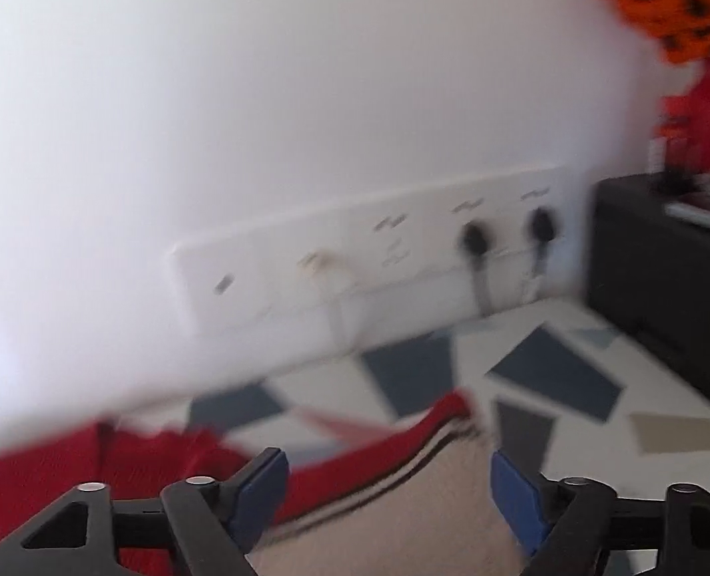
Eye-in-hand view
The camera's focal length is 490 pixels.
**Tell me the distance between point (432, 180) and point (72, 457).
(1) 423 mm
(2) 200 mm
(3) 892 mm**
1

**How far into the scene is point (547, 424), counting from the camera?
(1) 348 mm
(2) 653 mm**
1

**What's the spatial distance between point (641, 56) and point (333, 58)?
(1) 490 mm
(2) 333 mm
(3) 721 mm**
2

